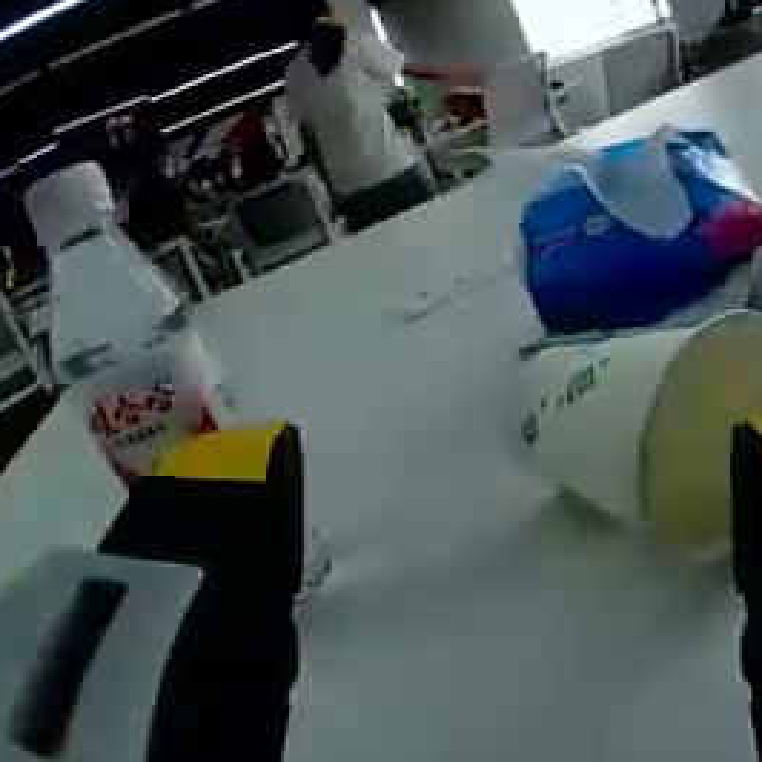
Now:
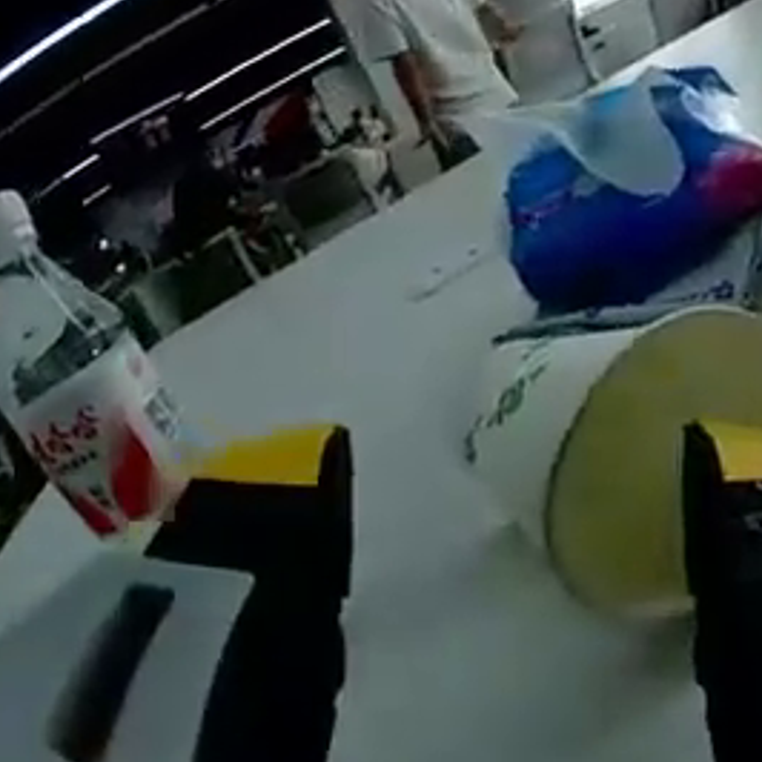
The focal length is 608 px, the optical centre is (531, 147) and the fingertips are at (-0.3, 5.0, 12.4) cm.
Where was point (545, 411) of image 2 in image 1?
[620, 391]
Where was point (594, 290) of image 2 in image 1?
[603, 315]
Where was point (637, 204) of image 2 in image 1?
[646, 244]
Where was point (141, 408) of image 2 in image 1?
[212, 387]
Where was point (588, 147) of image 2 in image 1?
[605, 190]
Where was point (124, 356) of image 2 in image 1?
[198, 336]
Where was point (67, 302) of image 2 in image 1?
[144, 278]
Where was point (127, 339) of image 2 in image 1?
[195, 320]
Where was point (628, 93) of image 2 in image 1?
[643, 145]
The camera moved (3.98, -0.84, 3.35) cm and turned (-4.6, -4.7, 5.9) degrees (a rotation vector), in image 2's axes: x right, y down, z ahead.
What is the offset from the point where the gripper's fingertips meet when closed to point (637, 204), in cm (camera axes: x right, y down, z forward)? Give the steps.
Match in image 1: (646, 244)
Lens distortion: small
Corrected for the turn = (646, 244) rotated by (4.6, 4.7, -5.9) degrees = (704, 181)
Parallax in x = 704 - 637 = 67 px
Pixels from centre = 704 - 531 = 173 px
Depth = (focal length · move right - pixels from centre · move ahead) / parallax = (608 · 3.98 - 173 · 3.35) / 67 = (2419.84 - 579.55) / 67 = 1840.29 / 67 = 27.5 cm
Right of the camera = (x - centre x) · depth / focal length = (637 - 531) · 27.5 / 608 = 4.8 cm
Down from the camera = (y - centre y) · depth / focal length = (204 - 147) · 27.5 / 608 = 2.6 cm
Offset = (right, down, depth) - fingertips = (4.8, 2.6, 27.5) - (-0.3, 5.0, 12.4) = (5.1, -2.4, 15.1) cm
Between the fingers? no
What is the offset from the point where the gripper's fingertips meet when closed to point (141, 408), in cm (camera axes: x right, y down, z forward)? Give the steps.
Match in image 1: (212, 387)
Lens distortion: too large to triangulate
Estimated depth ≈ 14.9 cm
Right of the camera ≈ -12.2 cm
Down from the camera ≈ 8.2 cm
Offset = (right, down, depth) - fingertips = (-12.2, 8.2, 14.9) - (-0.3, 5.0, 12.4) = (-11.9, 3.2, 2.5) cm
Between the fingers? no
